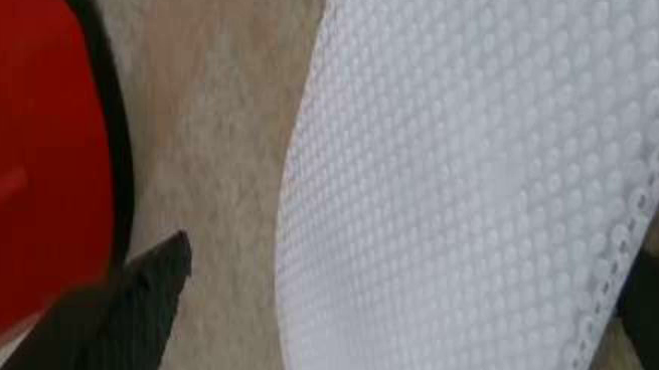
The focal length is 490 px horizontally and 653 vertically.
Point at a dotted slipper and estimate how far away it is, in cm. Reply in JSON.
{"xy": [491, 192], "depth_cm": 12.4}
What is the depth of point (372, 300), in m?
0.16
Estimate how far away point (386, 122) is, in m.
0.14
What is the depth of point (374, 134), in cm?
14.7
